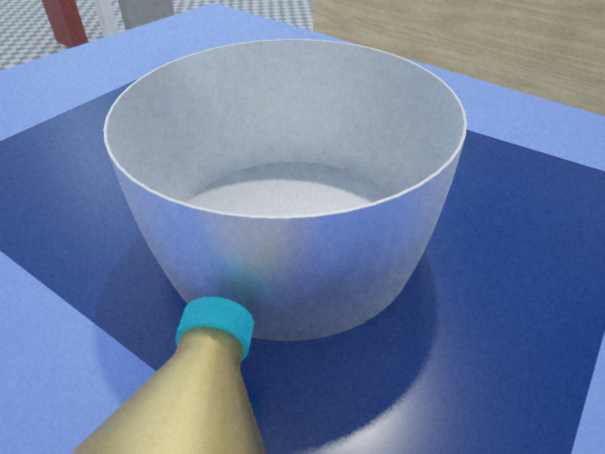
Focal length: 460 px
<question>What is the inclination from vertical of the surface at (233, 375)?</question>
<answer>About 33 degrees</answer>
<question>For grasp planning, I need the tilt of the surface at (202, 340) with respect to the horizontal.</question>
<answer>About 1 degree</answer>
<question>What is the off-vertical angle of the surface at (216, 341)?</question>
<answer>About 68 degrees</answer>
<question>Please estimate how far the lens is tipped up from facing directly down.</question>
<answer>About 48 degrees</answer>
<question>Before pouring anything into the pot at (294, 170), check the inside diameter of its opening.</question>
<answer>About 167 millimeters</answer>
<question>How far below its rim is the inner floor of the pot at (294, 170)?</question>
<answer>About 84 millimeters</answer>
